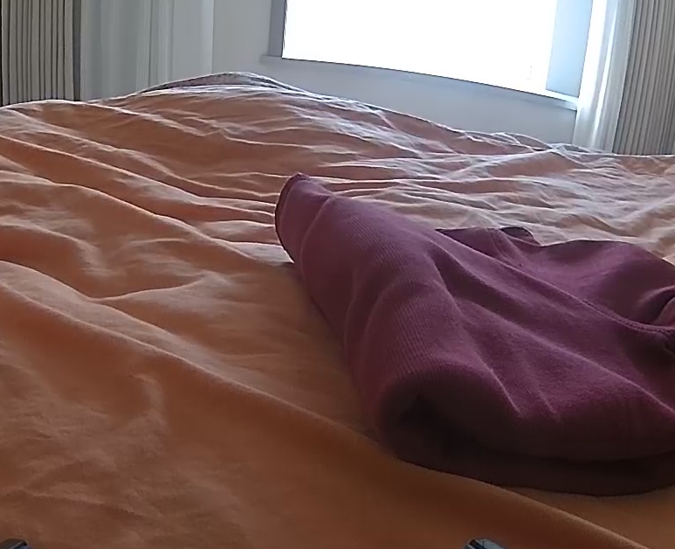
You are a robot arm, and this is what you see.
Is the spot at 10,279 set back farther from the camera than the spot at 161,13?
=> No
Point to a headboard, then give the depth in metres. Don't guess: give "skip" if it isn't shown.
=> skip
Is there a folded maroon garment in view?
=> Yes
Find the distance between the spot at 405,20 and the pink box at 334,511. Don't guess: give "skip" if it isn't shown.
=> skip
Quick one: depth of the spot at 322,508?
=> 0.21 m
